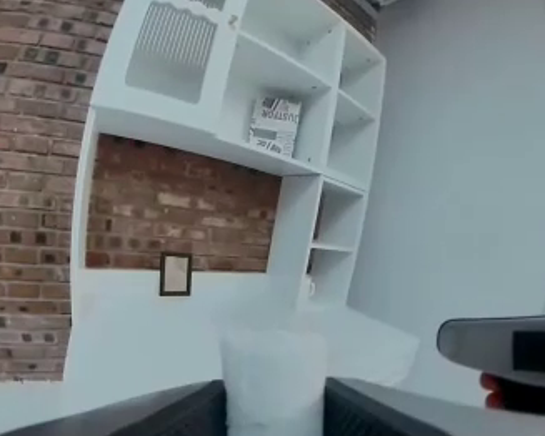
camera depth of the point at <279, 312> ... 32.5 inches
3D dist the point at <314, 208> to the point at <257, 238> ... 13.0 inches
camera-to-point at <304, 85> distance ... 34.1 inches
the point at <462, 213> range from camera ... 37.4 inches
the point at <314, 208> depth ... 34.1 inches
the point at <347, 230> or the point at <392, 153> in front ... the point at <347, 230>
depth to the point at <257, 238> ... 42.9 inches
